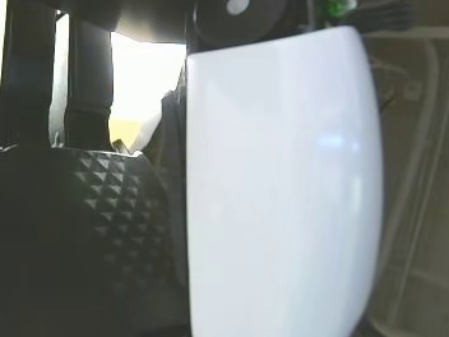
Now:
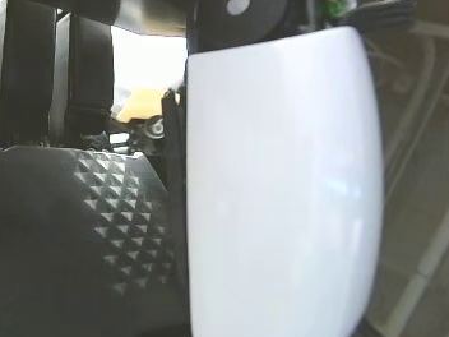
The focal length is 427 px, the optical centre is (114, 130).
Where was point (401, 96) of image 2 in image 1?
[413, 103]
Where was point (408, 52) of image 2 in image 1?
[410, 59]
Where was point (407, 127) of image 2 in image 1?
[426, 133]
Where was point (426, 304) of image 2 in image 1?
out of view
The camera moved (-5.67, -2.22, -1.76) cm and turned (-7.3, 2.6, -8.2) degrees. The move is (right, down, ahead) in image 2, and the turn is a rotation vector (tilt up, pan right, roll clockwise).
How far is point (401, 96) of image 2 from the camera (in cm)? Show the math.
Same point in image 1: (413, 103)
Lens distortion: too large to triangulate
Depth by eye ≈ 227.7 cm
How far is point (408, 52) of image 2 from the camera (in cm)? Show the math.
Same point in image 1: (410, 59)
Lens distortion: too large to triangulate
Depth by eye ≈ 219.4 cm
